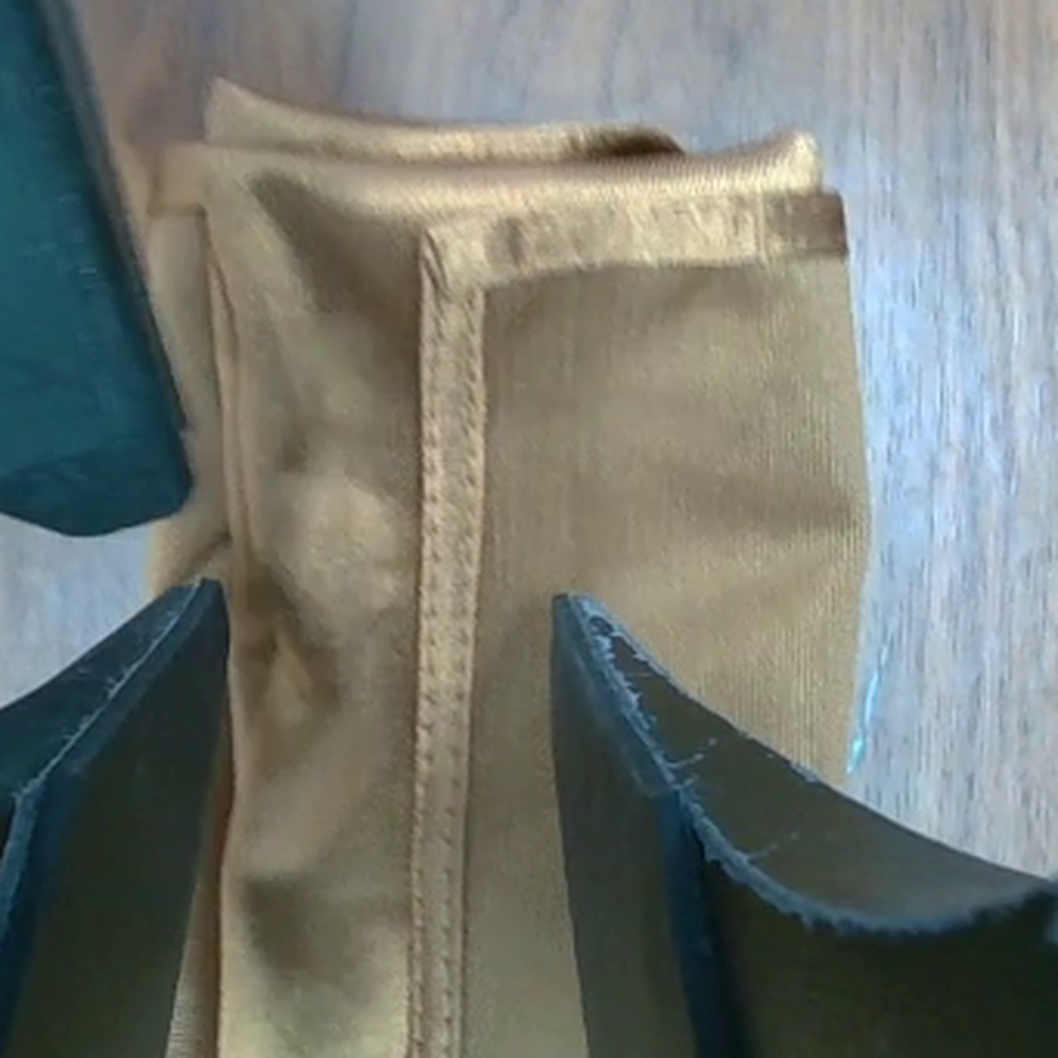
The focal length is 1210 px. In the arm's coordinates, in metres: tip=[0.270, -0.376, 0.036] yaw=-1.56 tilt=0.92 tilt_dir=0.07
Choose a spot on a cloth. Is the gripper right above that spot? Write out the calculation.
Cloth: pixel (497, 367)
Where the gripper would land: (389, 618)
Offset right in the picture ≈ 0.013 m
Offset up in the picture ≈ 0.031 m
Picture right, in the arm's axes = (cos(yaw), sin(yaw)) = (cos(-1.56), sin(-1.56)) = (0.011, -1.000)
Picture up, in the arm's axes = (-sin(yaw), cos(yaw)) = (1.000, 0.011)
Move = offset right × picture right + offset up × picture up = 0.013 × (0.011, -1.000) + 0.031 × (1.000, 0.011) = (0.031, -0.013) m
New position = tip + move = (0.270, -0.376) + (0.031, -0.013) = (0.301, -0.389) m
Length of the move = √(0.031² + (-0.013)²) = 0.034 m
Lined up (within 0.02 m)? 0.034 ≥ 0.02, so no
